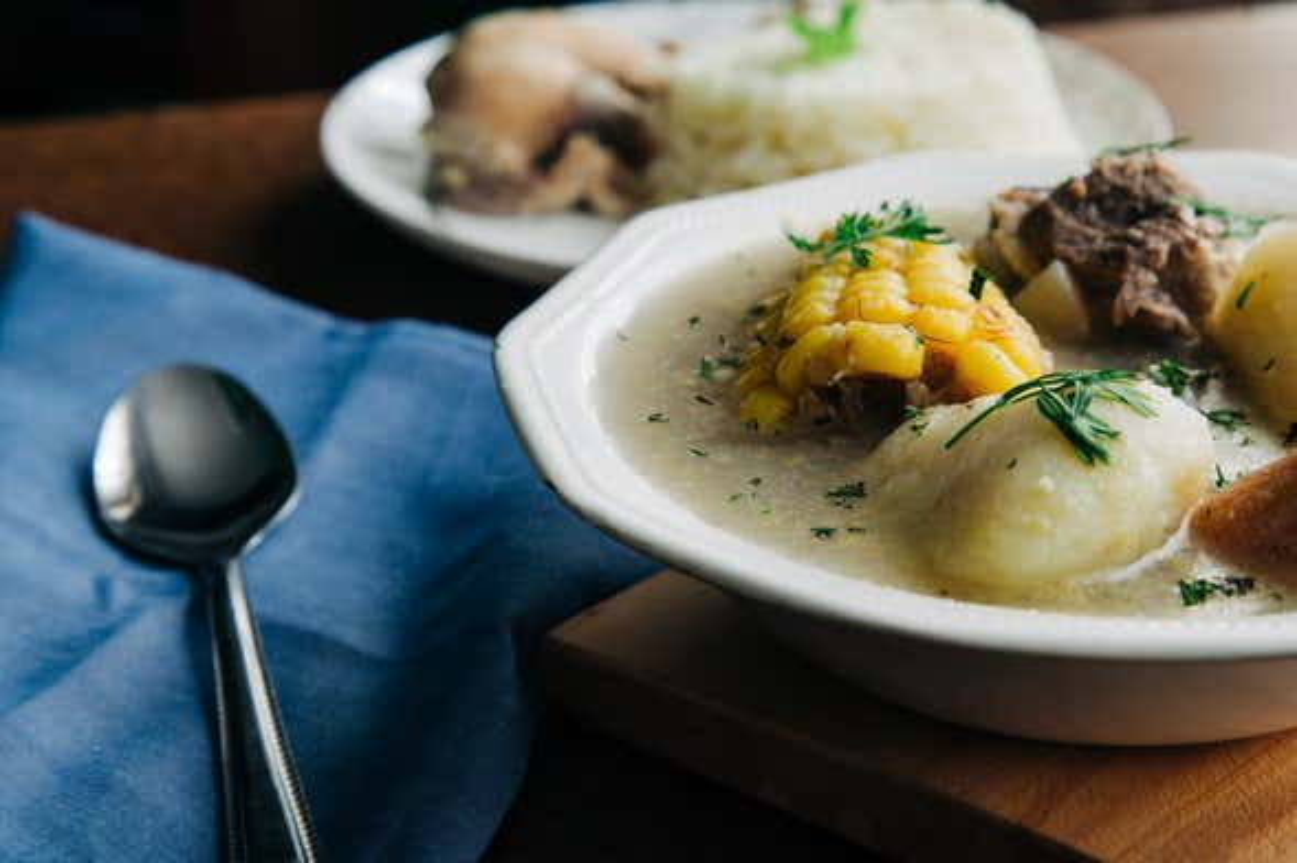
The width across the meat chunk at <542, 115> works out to 6.1 cm.
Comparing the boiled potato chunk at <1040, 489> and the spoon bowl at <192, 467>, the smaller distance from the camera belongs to the boiled potato chunk.
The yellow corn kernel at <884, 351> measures 0.9 cm across.
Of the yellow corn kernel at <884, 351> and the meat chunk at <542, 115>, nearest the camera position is the yellow corn kernel.
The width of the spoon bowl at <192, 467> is 4.5 cm.
